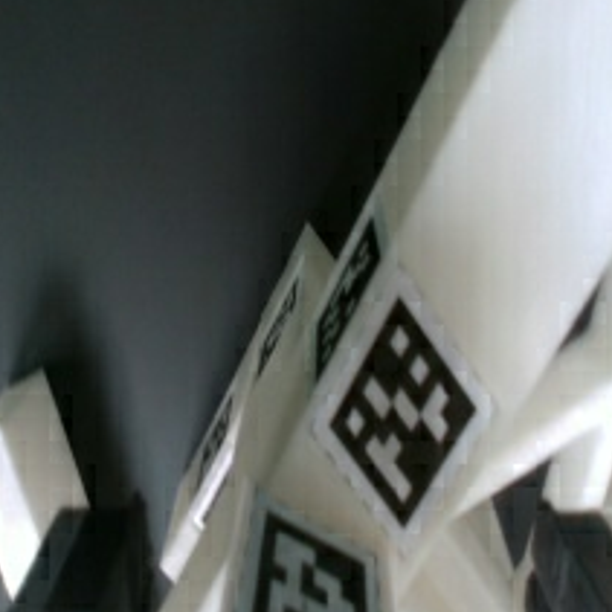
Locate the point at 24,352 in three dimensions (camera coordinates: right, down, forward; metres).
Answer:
(-0.122, 0.011, 0.201)

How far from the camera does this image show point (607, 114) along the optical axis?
0.242ft

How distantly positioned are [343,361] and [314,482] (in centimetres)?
1.6

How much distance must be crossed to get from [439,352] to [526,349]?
1.5 cm

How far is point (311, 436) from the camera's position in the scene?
88 mm

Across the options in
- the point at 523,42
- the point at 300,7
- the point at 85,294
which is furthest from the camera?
the point at 85,294

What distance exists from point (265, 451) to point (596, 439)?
72 millimetres

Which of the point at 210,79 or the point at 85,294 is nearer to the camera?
the point at 210,79

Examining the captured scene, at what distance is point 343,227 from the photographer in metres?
0.18

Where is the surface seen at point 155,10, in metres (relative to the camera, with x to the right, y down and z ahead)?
(-0.056, -0.062, 0.170)

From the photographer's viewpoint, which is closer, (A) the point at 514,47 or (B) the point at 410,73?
(A) the point at 514,47

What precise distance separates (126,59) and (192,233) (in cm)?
4.4

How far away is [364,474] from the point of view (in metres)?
0.09

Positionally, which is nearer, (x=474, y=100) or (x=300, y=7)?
(x=474, y=100)

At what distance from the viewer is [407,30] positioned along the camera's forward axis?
167mm

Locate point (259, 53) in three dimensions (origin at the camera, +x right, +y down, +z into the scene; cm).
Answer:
(-1.7, -5.3, 17.2)

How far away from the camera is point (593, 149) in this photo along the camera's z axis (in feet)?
0.25

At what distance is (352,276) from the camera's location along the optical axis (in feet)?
0.32

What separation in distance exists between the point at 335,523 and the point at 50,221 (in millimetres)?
154

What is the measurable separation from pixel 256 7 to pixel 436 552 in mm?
124

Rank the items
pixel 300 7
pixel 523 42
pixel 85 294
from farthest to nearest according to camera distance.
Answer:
1. pixel 85 294
2. pixel 300 7
3. pixel 523 42

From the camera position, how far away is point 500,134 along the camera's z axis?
0.08 metres

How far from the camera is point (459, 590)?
0.10 meters
